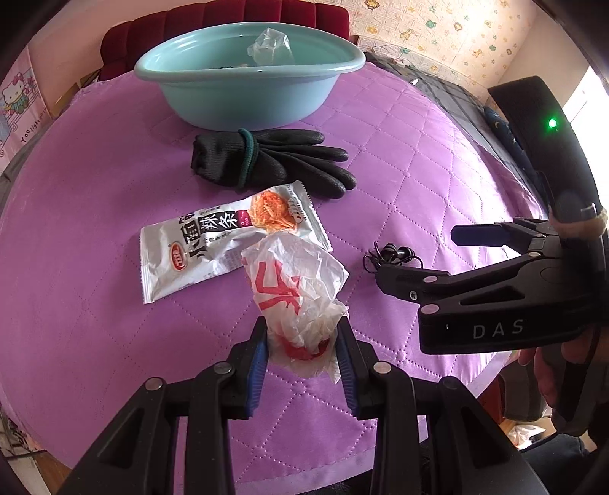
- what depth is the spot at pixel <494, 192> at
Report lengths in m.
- Looks like 0.262 metres.
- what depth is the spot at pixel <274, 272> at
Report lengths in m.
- Looks like 0.100 metres.
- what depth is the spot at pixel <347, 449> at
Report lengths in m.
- Looks like 0.133 metres.
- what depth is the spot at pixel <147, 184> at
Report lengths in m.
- Looks like 0.187 metres.
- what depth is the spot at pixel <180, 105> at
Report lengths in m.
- Looks like 0.175 metres.
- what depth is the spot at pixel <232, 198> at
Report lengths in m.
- Looks like 0.194 metres.
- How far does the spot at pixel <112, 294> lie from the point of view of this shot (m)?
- Looks like 0.145 metres.
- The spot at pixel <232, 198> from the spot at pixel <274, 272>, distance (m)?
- Estimated: 0.122 metres.
